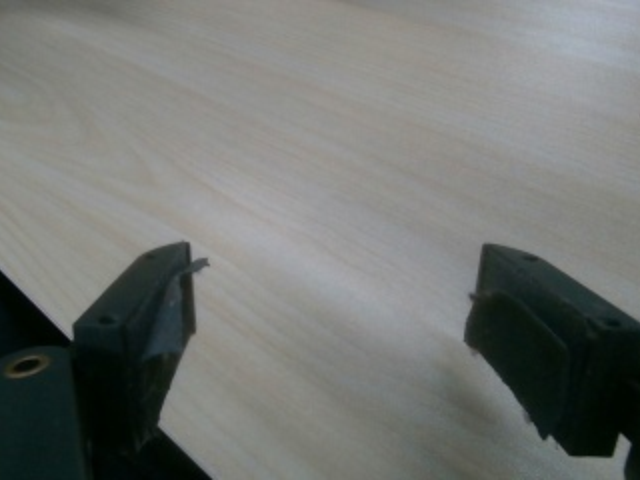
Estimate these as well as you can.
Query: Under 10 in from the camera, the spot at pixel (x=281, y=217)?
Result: yes
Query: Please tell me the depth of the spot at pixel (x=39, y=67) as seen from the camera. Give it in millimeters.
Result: Roughly 224 mm.
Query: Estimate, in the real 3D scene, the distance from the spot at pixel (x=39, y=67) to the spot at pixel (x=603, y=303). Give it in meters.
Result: They're about 0.269 m apart.
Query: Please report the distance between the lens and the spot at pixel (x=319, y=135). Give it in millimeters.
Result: I'd estimate 173 mm.
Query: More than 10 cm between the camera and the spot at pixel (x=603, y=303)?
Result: no
